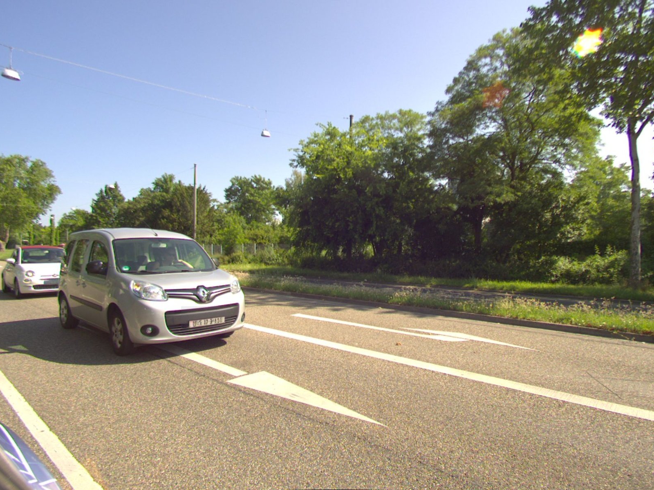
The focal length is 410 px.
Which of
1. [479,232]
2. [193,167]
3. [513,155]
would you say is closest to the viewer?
[513,155]

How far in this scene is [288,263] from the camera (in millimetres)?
34299

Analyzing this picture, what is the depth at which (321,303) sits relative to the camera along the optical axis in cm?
1076

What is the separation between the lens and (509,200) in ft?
61.9

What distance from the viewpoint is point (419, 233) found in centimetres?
2762

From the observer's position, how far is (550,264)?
18.4m

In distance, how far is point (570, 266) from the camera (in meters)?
18.1

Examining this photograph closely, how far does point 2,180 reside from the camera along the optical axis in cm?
7954

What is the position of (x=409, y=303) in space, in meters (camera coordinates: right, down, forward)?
(1.90, 1.31, 9.37)

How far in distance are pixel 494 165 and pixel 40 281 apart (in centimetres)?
1716

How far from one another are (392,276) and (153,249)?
1500cm

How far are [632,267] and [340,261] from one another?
15816mm

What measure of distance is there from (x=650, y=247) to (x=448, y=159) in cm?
1077

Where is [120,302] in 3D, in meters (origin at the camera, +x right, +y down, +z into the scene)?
(-2.73, 0.74, 5.47)

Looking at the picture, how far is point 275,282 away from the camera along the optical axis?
43.6 ft

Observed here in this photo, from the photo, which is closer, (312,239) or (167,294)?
(167,294)

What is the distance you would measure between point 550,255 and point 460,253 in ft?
15.7

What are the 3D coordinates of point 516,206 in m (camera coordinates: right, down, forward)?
(10.51, -2.08, 22.41)

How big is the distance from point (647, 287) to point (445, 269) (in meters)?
8.79

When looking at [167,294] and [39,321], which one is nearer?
[167,294]

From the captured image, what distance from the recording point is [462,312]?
8.43 metres

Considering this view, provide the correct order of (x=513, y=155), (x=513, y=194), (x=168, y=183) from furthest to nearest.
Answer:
(x=168, y=183) → (x=513, y=155) → (x=513, y=194)

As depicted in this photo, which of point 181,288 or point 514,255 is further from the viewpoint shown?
point 514,255
